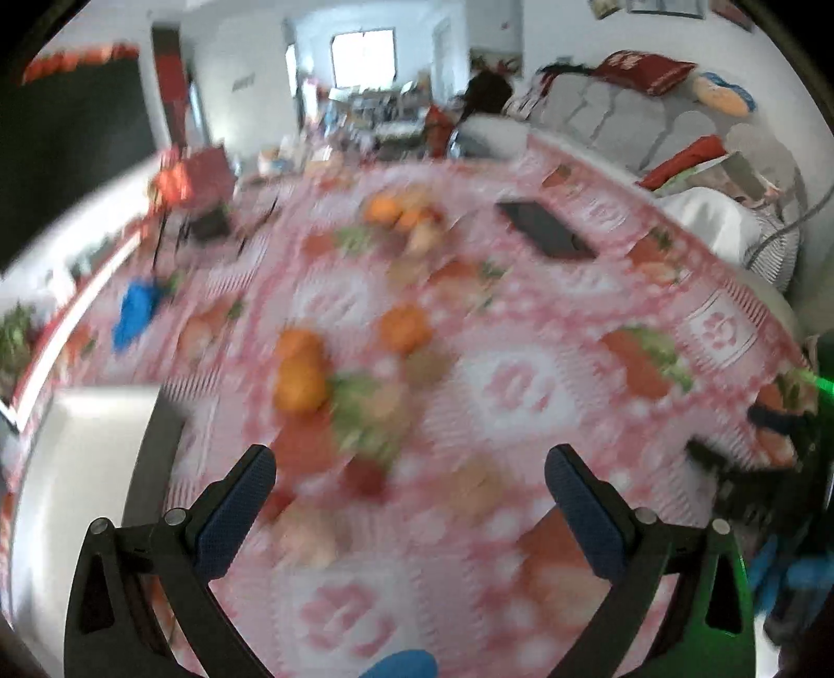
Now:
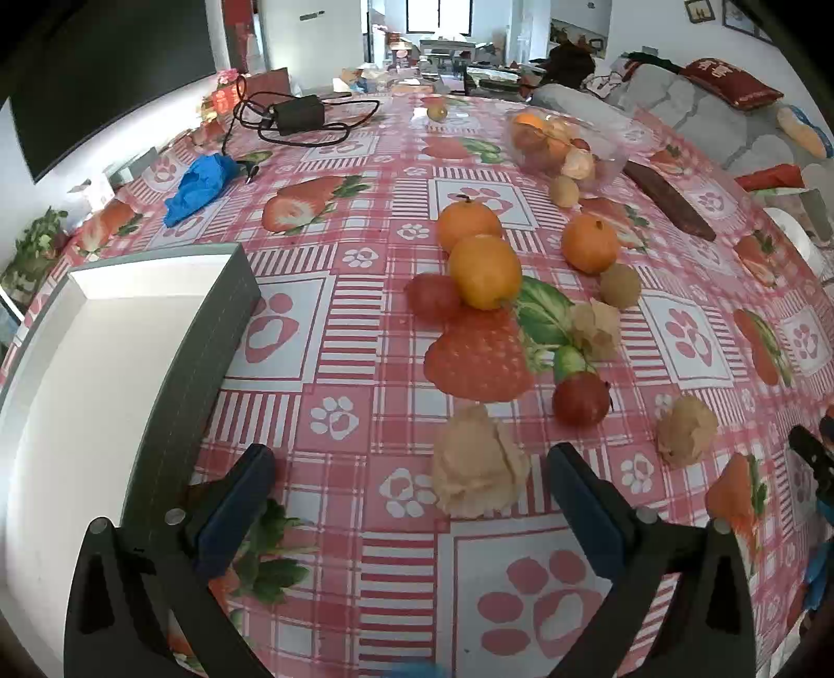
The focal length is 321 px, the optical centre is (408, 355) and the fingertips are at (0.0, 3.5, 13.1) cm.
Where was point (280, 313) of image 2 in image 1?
[188, 430]
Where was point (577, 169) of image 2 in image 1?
[415, 248]
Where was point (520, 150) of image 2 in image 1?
[384, 230]
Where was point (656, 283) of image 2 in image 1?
[488, 342]
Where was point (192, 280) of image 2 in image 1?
[135, 412]
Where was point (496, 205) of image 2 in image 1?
[342, 305]
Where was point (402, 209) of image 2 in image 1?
[266, 329]
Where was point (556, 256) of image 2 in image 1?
[382, 345]
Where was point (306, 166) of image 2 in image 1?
[208, 290]
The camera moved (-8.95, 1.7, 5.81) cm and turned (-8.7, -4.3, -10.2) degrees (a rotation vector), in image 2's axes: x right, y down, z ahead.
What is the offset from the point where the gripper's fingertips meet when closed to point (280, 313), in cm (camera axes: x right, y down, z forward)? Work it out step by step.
Same point in image 1: (188, 430)
Lens distortion: too large to triangulate
Depth ≈ 15.2 cm
Right of the camera ≈ -6.5 cm
Down from the camera ≈ -2.1 cm
From the fingertips = (right, down, depth) - fingertips = (-6.5, -2.1, 15.2) - (0.0, 3.5, 13.1) = (-6.5, -5.6, 2.1) cm
Between the fingers? no
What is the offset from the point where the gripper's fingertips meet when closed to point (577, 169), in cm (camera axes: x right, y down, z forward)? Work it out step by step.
Same point in image 1: (415, 248)
Lens distortion: too large to triangulate
Depth ≈ 21.1 cm
Right of the camera ≈ 14.3 cm
Down from the camera ≈ -15.9 cm
From the fingertips = (right, down, depth) - fingertips = (14.3, -15.9, 21.1) - (0.0, 3.5, 13.1) = (14.3, -19.4, 8.0) cm
Between the fingers? no
